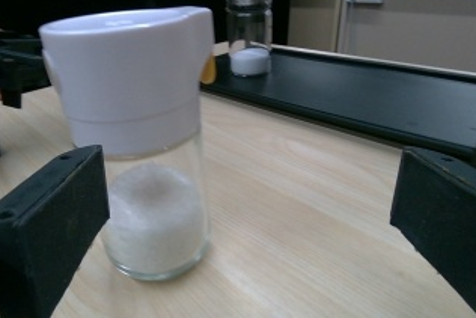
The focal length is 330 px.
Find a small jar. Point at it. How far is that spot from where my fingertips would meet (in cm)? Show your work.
Where the fingertips would meet: pixel (245, 156), depth ≈ 11.2 cm
Small jar: pixel (249, 15), depth ≈ 41.2 cm
Ahead = object depth - fingertip depth = 41.2 - 11.2 = 30.0 cm
Right of the fingertips ≈ 2.9 cm
Down from the fingertips ≈ -15.9 cm
Distance = √(ahead² + right² + down²) = √(30.0² + 2.9² + (-15.9)²) = 34.1 cm
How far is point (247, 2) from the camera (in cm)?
40.4
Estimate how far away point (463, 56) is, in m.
1.40
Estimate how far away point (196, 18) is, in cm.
13.4
